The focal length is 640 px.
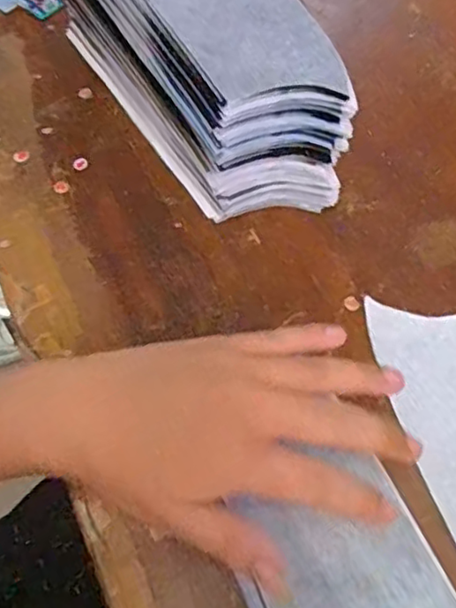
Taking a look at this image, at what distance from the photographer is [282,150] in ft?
1.257

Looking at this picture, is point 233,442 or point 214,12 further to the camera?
point 214,12

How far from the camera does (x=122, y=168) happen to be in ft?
1.542

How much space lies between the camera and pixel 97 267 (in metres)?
0.440

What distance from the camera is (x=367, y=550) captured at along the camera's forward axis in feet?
1.063

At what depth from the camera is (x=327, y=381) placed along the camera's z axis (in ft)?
1.041

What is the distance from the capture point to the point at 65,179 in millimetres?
467

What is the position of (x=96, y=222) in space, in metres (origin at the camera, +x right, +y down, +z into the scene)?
(-0.092, -0.059, 0.455)

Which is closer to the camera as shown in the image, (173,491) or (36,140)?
(173,491)

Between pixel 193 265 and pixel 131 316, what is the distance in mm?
52

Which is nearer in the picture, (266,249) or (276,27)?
(276,27)

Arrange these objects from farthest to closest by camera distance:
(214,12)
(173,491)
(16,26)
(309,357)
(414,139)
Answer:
(16,26) → (414,139) → (214,12) → (309,357) → (173,491)

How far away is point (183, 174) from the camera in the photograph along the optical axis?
1.489ft

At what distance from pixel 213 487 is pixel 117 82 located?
33.1cm

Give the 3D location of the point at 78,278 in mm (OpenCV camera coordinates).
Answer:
(-99, -19, 438)

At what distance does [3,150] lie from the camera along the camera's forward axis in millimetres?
478

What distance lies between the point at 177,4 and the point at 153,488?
0.873 feet

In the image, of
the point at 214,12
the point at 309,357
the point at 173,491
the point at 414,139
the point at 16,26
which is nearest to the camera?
the point at 173,491

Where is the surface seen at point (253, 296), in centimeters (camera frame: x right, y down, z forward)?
(1.7, -0.7, 42.3)

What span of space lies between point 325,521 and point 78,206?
265mm

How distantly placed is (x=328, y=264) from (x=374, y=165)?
84 mm

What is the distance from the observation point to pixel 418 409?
0.387 metres

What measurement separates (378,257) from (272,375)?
0.506 ft
